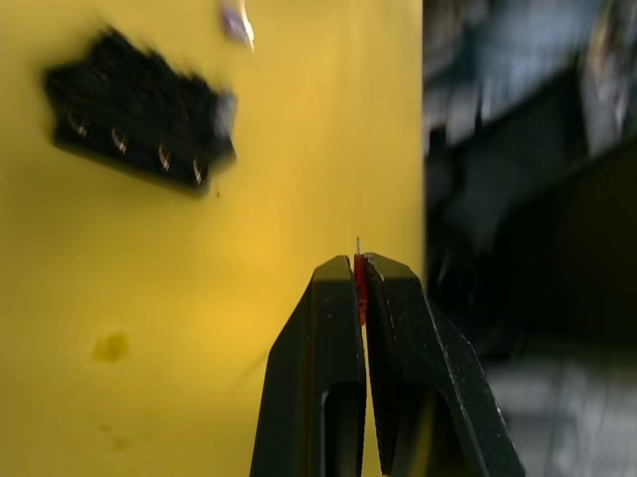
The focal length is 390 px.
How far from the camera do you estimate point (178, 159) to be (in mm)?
163

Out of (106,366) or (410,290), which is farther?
(106,366)

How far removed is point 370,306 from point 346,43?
0.26 m

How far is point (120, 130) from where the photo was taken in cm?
15.0

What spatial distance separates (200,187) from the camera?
0.17 meters

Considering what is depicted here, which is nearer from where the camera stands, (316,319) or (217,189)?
(316,319)

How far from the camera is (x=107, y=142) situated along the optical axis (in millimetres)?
149

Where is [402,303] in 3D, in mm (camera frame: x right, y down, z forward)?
(15, 12, 71)

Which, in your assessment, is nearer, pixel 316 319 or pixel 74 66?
pixel 316 319

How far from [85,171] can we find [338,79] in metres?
0.18

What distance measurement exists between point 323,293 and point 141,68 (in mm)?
131

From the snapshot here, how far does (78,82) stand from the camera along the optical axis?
143 mm

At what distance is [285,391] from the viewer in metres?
0.06

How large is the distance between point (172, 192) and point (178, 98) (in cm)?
4.1

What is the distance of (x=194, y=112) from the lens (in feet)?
0.54

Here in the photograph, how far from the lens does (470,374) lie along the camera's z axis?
0.06 meters

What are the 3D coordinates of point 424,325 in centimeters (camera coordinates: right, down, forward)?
(1.8, 1.5, 6.7)
